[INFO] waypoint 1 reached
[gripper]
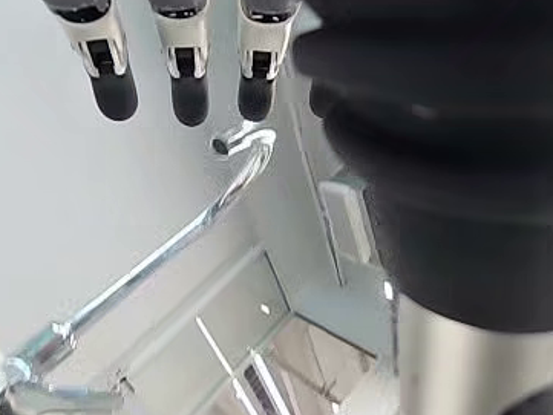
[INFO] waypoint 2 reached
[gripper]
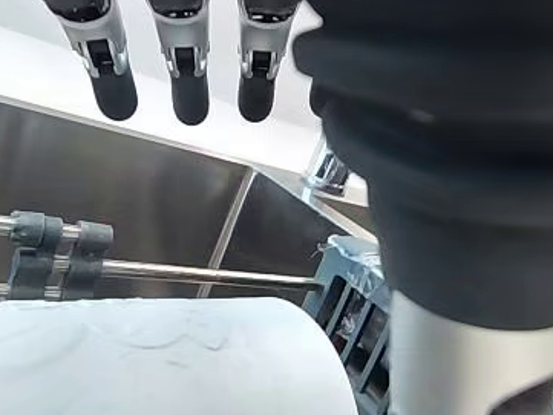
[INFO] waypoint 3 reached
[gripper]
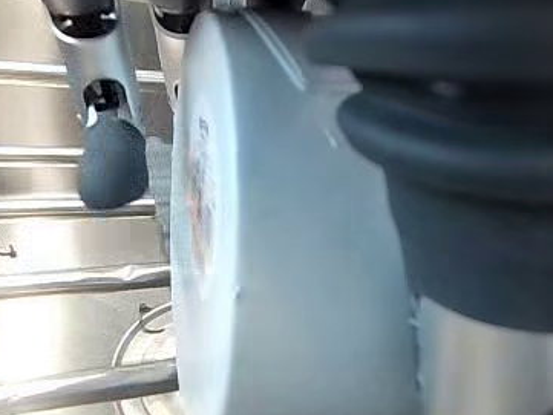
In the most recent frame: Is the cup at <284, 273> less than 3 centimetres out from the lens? No.
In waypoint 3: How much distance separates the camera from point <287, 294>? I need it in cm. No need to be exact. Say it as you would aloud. Eight centimetres.
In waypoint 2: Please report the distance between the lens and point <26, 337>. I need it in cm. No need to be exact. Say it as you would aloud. Ten centimetres.
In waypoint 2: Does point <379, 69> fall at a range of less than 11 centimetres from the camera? Yes.
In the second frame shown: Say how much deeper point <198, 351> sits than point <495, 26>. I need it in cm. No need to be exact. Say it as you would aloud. Six centimetres.
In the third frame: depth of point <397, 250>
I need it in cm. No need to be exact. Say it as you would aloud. Eight centimetres.
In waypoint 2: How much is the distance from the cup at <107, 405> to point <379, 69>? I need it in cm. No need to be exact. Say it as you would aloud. Nine centimetres.
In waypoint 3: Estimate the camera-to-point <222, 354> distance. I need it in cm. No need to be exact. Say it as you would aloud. Eight centimetres.
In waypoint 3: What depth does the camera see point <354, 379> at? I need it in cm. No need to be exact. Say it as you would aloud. Eight centimetres.
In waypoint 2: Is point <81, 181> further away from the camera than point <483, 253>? Yes.
